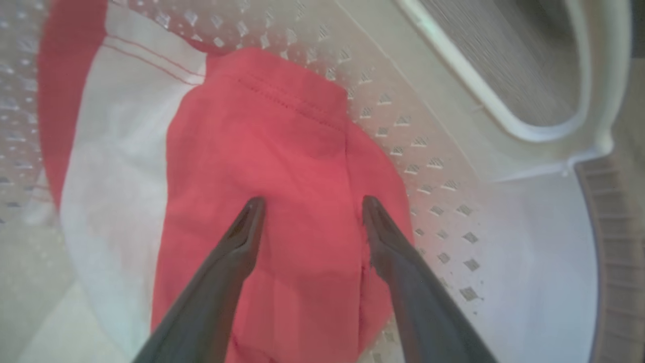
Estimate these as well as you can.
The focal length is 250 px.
Operator: Report the depth value at the spot at (82,308). Measure in inches. Number only.
Robot: 5.9
